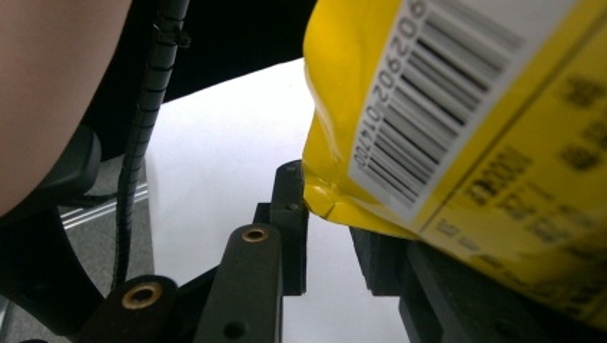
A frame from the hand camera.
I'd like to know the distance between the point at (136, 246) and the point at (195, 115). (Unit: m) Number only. 0.825
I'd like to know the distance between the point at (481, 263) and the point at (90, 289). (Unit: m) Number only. 0.410
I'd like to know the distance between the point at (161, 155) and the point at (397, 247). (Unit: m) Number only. 0.292
